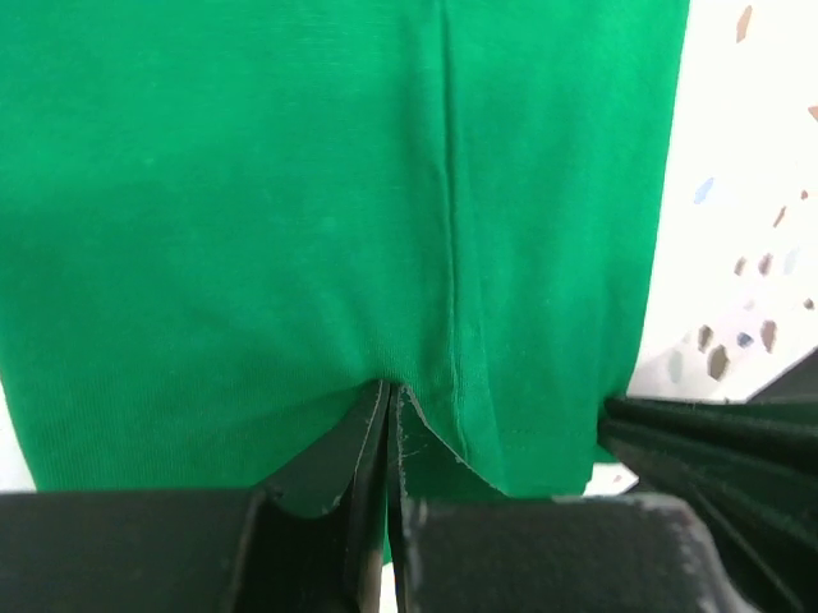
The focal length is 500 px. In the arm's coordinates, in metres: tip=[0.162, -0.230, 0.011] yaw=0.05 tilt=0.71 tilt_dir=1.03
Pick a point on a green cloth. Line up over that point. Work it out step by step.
Green cloth: pixel (274, 207)
Where the gripper would land: (386, 389)
Error right in the image: about -0.028 m
Error up in the image: about 0.054 m
Image right, in the arm's axes = (cos(yaw), sin(yaw)) = (cos(0.05), sin(0.05)) = (0.999, 0.050)
Image up, in the arm's axes = (-sin(yaw), cos(yaw)) = (-0.050, 0.999)
Move = error right * image right + error up * image up = -0.028 * (0.999, 0.050) + 0.054 * (-0.050, 0.999) = (-0.031, 0.053) m
Target = tip + move = (0.162, -0.230) + (-0.031, 0.053) = (0.131, -0.177) m
Length of the move = sqrt((-0.031)^2 + 0.053^2) = 0.061 m
Already lined up (within 0.02 m)? 0.061 >= 0.02, so no
